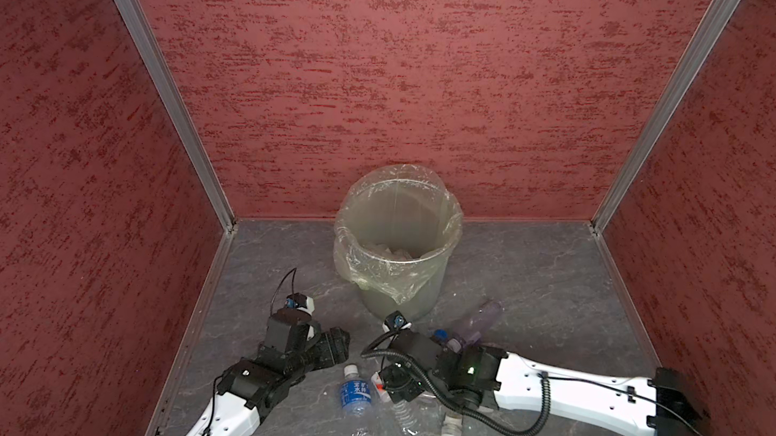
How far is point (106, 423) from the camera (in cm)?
76.2
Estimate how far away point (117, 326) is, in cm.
78.0
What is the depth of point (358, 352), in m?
0.956
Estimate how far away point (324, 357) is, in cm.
72.0
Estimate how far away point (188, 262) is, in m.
1.064
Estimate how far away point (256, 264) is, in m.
1.134
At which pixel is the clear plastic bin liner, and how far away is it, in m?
(395, 222), 1.024 m
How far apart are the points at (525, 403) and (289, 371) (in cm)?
36.1
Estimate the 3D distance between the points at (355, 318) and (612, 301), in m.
0.698
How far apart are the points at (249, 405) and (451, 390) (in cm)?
28.0
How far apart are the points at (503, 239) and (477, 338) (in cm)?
36.1
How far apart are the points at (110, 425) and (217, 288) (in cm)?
40.8
